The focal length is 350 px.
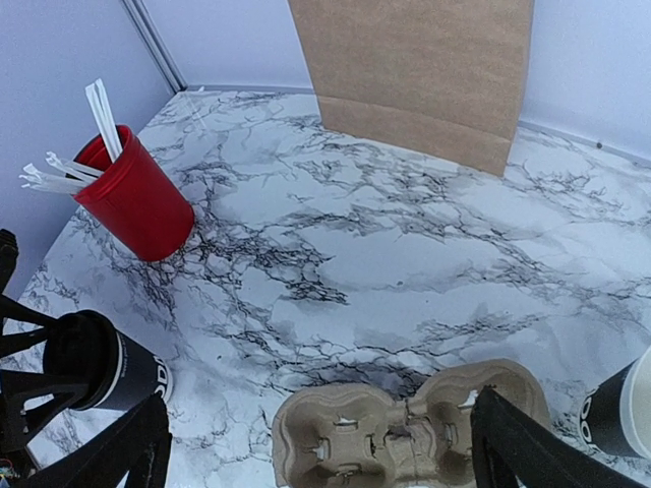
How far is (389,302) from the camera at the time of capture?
335 millimetres

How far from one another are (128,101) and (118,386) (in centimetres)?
63.8

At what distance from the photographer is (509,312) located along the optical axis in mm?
298

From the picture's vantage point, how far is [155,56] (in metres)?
0.66

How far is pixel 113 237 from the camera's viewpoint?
487 millimetres

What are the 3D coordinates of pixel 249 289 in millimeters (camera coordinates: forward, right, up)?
(380, -74, -53)

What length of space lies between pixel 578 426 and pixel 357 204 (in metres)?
0.34

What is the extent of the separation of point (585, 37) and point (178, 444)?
0.66 m

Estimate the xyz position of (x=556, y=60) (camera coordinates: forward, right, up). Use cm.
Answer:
(34.3, 31.3, 23.6)

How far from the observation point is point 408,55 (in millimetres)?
316

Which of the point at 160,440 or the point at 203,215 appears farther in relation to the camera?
the point at 203,215

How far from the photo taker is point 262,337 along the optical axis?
1.130 feet

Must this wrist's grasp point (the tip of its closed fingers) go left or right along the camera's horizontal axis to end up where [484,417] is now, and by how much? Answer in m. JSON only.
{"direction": "right", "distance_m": 0.048}

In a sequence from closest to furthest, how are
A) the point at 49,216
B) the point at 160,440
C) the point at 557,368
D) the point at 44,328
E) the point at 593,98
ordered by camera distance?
the point at 160,440
the point at 44,328
the point at 557,368
the point at 593,98
the point at 49,216

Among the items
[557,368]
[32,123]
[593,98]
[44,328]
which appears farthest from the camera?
[32,123]

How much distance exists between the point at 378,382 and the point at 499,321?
128mm

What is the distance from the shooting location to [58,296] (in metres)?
0.45

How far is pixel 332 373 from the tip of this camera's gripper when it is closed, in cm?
22.7

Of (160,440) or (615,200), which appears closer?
(160,440)

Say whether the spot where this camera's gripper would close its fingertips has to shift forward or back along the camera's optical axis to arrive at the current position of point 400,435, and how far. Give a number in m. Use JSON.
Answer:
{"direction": "forward", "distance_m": 0.134}

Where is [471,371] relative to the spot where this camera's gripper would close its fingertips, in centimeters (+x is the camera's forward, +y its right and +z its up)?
(14.5, 11.7, -4.8)

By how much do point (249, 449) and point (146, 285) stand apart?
249mm

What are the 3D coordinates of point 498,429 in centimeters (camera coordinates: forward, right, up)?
(7.6, 4.9, -5.1)

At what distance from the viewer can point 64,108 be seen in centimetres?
51.5

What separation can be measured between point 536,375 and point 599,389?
0.06 metres

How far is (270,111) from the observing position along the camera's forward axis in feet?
1.84
